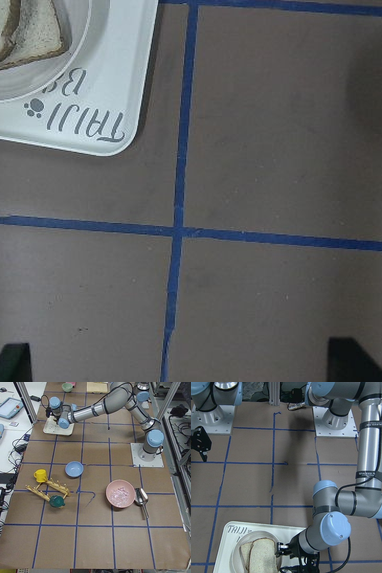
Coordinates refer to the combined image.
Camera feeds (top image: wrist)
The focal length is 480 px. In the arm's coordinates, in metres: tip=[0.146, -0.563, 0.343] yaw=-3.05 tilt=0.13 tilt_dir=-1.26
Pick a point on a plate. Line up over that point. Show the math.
Plate: pixel (80, 29)
Where the gripper would land: (163, 243)
Gap right in the image ≈ -0.081 m
Gap up in the image ≈ 0.222 m
Image right, in the arm's axes = (cos(yaw), sin(yaw)) = (cos(-3.05), sin(-3.05)) = (-0.996, -0.091)
Image up, in the arm's axes = (-sin(yaw), cos(yaw)) = (0.091, -0.996)
Move = gap right × image right + gap up × image up = -0.081 × (-0.996, -0.091) + 0.222 × (0.091, -0.996) = (0.101, -0.214) m
Target = tip + move = (0.146, -0.563) + (0.101, -0.214) = (0.247, -0.777) m
Distance to move = √(0.101² + (-0.214)²) = 0.237 m
Lined up to begin with (within 0.02 m)? 0.237 ≥ 0.02, so no
